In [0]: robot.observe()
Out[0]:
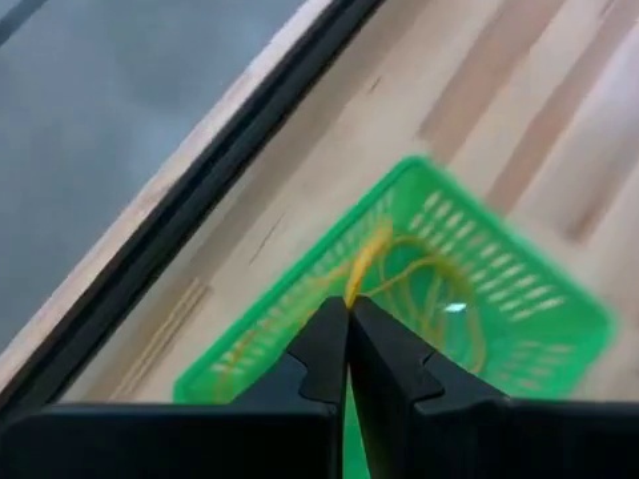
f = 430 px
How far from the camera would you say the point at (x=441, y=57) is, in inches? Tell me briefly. That's 10.9 inches.
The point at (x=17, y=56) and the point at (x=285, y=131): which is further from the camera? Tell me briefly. The point at (x=17, y=56) is deeper.
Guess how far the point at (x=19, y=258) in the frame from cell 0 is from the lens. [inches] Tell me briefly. Its depth is about 42.3 inches.
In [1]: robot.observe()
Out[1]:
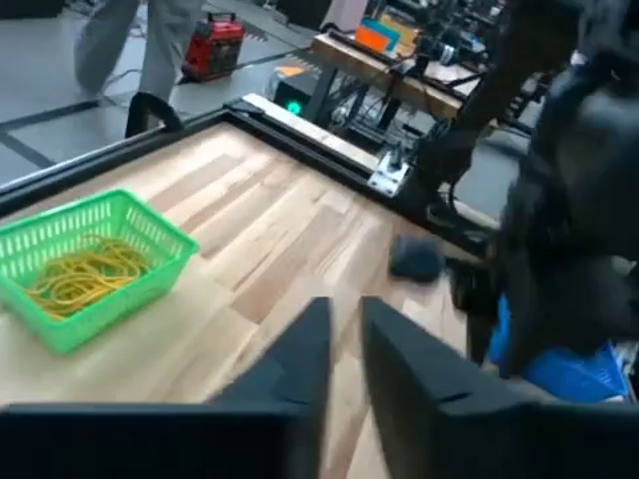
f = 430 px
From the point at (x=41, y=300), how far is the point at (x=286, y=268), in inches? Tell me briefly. I'd say 10.3 inches.
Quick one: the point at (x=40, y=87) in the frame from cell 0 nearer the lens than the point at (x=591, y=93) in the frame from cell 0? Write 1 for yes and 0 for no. 0
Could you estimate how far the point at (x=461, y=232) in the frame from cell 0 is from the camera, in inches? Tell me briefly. 8.2 inches, roughly.
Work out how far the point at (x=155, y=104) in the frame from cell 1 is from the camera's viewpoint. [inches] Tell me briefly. Approximately 25.7 inches.
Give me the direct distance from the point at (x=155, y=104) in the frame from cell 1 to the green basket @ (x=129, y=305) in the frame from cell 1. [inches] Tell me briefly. It's about 15.2 inches.
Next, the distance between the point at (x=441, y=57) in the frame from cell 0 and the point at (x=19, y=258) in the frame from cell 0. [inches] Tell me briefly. roughly 46.2 inches
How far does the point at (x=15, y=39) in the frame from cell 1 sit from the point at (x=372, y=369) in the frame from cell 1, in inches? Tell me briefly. Estimated: 136.5 inches.
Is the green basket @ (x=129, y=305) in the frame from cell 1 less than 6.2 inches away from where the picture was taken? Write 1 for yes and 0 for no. 0
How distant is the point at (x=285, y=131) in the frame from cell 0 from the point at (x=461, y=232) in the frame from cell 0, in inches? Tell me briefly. The distance is about 4.9 inches.
